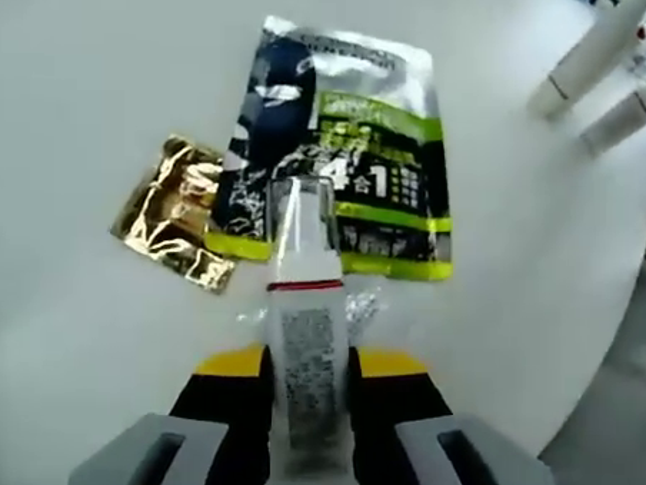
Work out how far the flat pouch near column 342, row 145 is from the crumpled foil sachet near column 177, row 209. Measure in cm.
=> 8.9 cm.
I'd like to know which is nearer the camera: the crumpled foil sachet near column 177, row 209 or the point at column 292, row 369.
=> The point at column 292, row 369.
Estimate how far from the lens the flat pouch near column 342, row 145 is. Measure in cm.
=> 15.1 cm.
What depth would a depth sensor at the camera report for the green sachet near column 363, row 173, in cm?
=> 14.9 cm.
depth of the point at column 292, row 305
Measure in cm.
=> 10.9 cm.
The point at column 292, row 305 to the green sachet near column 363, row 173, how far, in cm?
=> 7.7 cm.
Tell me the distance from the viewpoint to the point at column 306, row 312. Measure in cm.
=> 10.9 cm.
